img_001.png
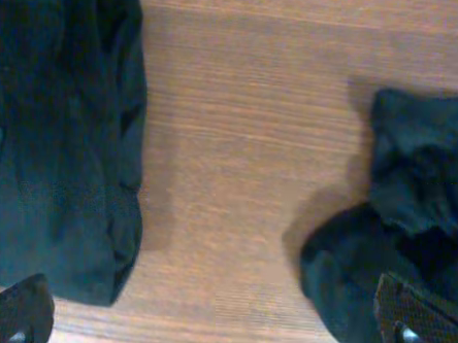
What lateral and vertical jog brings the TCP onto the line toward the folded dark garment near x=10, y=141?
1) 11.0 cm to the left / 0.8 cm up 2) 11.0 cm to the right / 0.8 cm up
1
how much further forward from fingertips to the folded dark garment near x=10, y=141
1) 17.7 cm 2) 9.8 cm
2
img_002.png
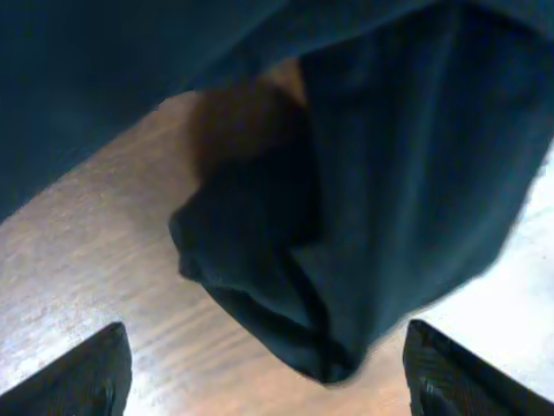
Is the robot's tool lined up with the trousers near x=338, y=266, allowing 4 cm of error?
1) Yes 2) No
1
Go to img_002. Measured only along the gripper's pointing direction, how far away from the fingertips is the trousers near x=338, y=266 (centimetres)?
2.0 cm
